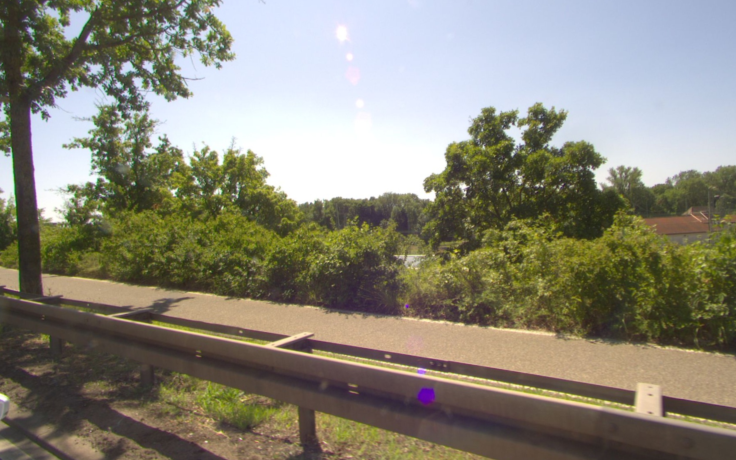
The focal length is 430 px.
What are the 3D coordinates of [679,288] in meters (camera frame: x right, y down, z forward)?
(3.68, 0.66, 4.87)

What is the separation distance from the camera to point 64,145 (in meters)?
16.4

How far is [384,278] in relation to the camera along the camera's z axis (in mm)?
7415

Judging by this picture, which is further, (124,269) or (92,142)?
(92,142)

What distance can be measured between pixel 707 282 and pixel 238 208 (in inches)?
472

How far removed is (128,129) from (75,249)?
18.8 feet

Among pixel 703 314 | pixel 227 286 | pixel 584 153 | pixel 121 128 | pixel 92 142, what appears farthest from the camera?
pixel 121 128

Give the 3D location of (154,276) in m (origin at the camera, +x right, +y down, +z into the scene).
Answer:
(-5.32, 1.13, 10.94)

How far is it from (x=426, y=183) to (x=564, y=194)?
4.21 metres

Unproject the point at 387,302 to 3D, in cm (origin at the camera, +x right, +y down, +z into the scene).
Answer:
(32, 111, 677)

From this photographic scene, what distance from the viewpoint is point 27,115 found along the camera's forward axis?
7315mm

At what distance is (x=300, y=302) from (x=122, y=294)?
4475 millimetres

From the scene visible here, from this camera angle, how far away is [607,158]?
33.3 feet

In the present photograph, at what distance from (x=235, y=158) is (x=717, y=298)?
44.8ft

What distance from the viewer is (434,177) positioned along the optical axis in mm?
13653

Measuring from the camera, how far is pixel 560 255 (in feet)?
19.6

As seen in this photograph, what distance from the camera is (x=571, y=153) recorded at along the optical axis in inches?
417

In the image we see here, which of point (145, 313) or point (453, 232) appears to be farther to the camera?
point (453, 232)

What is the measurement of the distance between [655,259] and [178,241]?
10.3 m

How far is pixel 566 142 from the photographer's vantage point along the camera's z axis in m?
11.5

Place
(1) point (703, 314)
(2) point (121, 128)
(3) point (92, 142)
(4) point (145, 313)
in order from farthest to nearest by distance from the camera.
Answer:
(2) point (121, 128) > (3) point (92, 142) > (4) point (145, 313) > (1) point (703, 314)

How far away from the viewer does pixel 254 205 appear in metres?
13.9

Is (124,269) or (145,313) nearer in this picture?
(145,313)
